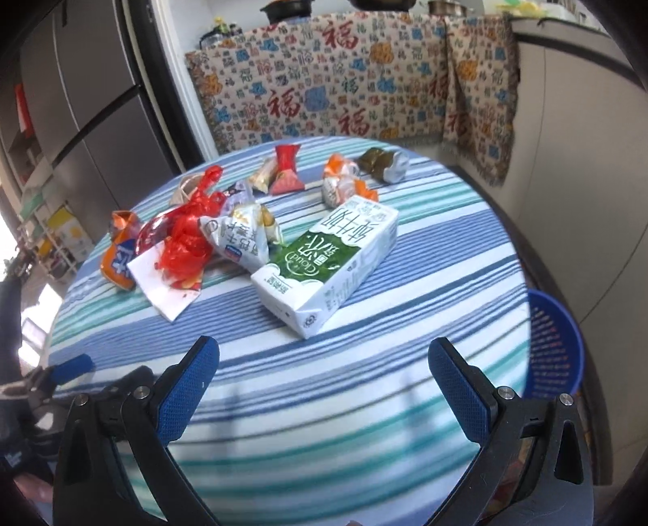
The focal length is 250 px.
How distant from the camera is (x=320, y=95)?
0.744 metres

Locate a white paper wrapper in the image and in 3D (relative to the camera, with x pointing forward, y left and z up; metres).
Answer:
[161, 287], at (0.215, 0.162, -0.019)

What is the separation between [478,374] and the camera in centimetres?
7.4

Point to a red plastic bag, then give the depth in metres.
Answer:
(186,239), 0.201 metres

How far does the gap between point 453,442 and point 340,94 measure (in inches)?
38.28

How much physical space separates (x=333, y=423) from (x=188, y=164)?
3.362 feet

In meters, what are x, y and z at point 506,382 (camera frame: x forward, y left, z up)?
(0.120, -0.124, -0.076)

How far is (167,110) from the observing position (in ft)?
2.145

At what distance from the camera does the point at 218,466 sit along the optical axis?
112 mm

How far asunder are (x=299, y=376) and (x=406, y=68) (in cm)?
100.0

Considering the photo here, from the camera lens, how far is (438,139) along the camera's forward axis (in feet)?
2.919

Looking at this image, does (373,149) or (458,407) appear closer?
(458,407)

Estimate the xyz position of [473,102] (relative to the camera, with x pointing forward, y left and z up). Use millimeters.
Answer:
(600, -525, 575)

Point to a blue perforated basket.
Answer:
[555,344]

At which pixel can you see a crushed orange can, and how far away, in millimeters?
(120, 259), 206 millimeters

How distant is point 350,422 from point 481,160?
968mm

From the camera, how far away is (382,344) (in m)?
0.157

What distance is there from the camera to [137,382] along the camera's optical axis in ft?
0.440

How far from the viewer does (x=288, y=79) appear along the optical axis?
68.9 cm

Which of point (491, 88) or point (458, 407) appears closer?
point (458, 407)

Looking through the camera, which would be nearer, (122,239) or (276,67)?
(122,239)

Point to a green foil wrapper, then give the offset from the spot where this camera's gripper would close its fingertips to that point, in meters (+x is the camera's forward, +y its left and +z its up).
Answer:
(380, 163), offset (0.162, -0.074, 0.169)

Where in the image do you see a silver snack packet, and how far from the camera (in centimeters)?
[239, 239], 18.9 centimeters
